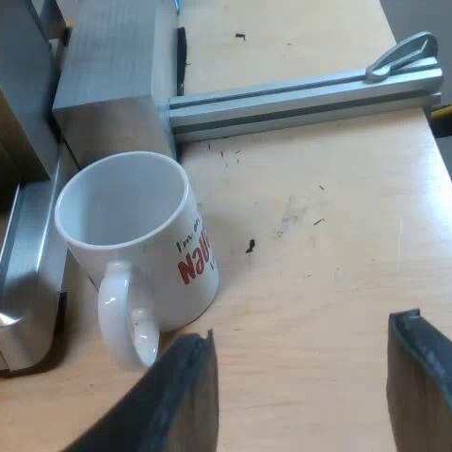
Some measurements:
Question: Hit the white ceramic mug from its left side, as seen in the image: would it move toward the picture's middle?
Answer: yes

Question: If someone looks at a mirrored copy of this photo, which side, right or left, should they search for the white ceramic mug?
Answer: right

